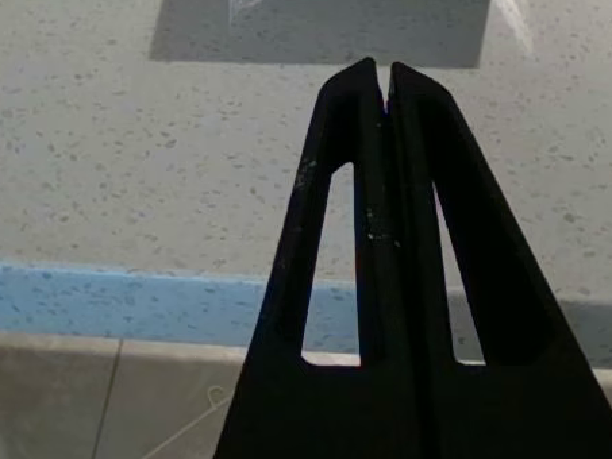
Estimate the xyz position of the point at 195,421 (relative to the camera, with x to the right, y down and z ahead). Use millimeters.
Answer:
(-153, 265, 1256)

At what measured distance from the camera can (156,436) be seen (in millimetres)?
1240

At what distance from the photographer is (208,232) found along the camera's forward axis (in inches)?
11.95

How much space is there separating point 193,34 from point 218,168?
0.088 m

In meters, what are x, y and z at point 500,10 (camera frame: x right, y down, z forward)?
(0.094, -0.106, 0.411)

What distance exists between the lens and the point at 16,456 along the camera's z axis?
121.7 centimetres

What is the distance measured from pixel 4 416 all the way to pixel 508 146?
1.074 meters

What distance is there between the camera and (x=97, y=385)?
4.221 feet

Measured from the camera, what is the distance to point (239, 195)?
31.7 centimetres

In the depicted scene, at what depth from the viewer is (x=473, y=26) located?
15.80 inches

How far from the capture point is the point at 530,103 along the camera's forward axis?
365mm

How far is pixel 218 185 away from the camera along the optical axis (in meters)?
0.320

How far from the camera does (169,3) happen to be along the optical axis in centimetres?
40.0

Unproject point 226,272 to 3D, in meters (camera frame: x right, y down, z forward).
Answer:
(-0.026, 0.013, 0.292)
